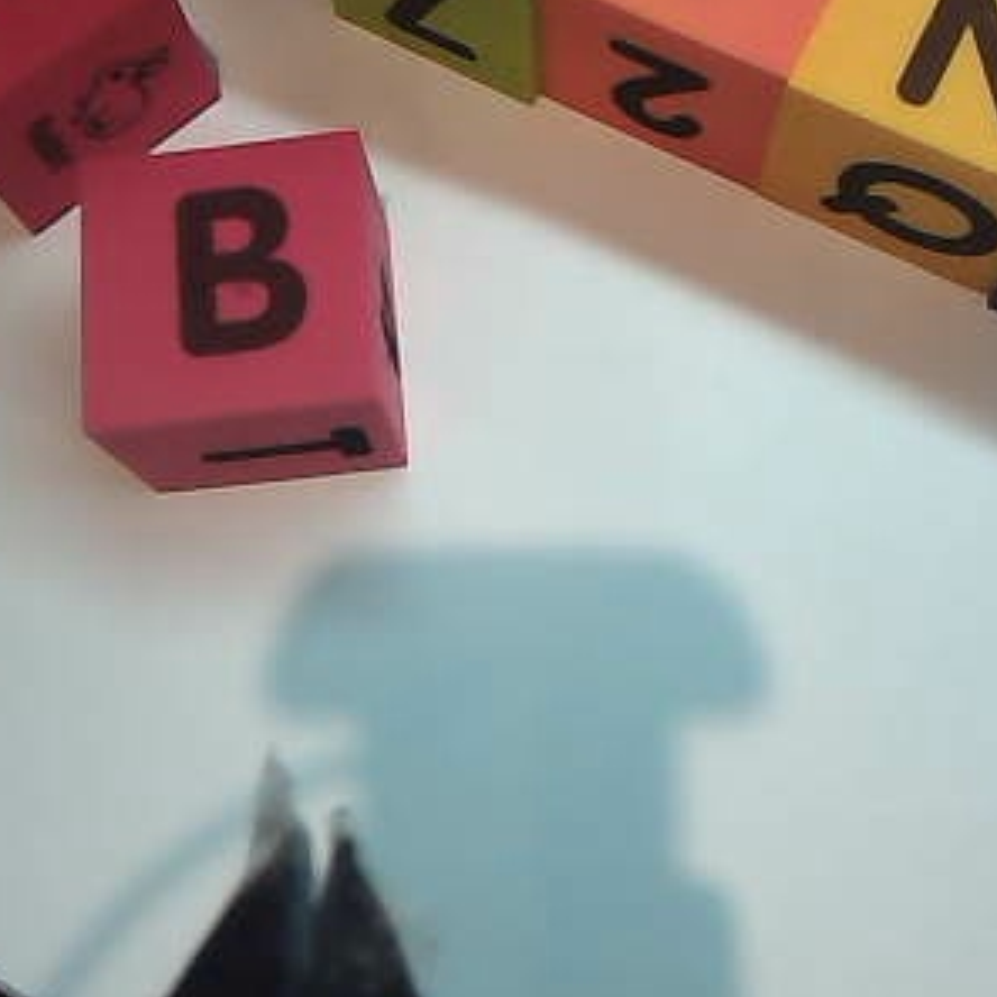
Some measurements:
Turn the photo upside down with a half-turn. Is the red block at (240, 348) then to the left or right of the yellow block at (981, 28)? right
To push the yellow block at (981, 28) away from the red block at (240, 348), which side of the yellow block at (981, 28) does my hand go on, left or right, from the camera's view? left
